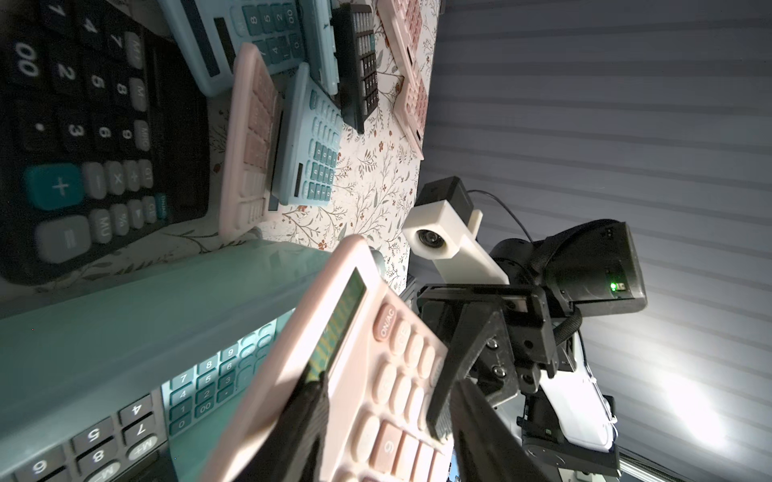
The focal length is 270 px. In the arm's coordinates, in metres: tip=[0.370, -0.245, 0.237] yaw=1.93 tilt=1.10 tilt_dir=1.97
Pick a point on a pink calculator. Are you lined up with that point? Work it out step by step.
Pink calculator: at (355, 335)
Going straight down, the gripper lands at: (235, 321)
Offset right in the picture ~ 0.010 m
Offset up in the picture ~ 0.008 m (as if seen from straight overhead; perspective puts the point's pixel below the landing spot)
Picture right, in the arm's axes = (cos(yaw), sin(yaw)) = (cos(1.93), sin(1.93)) = (-0.352, 0.936)
Picture up, in the arm's axes = (-sin(yaw), cos(yaw)) = (-0.936, -0.352)
Move = offset right * picture right + offset up * picture up = 0.010 * (-0.352, 0.936) + 0.008 * (-0.936, -0.352) = (-0.011, 0.007) m
Target = tip + move = (0.370, -0.245) + (-0.011, 0.007) = (0.359, -0.238) m
Distance to move = sqrt((-0.011)**2 + 0.007**2) = 0.013 m
Lined up (within 0.02 m)? 0.013 < 0.02, so yes
